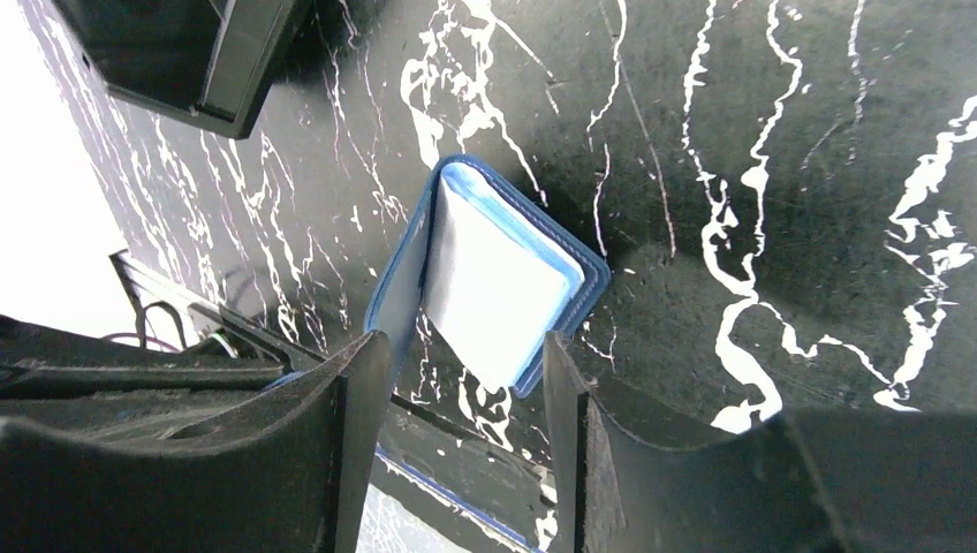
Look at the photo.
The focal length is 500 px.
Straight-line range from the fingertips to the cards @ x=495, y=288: 2 in.
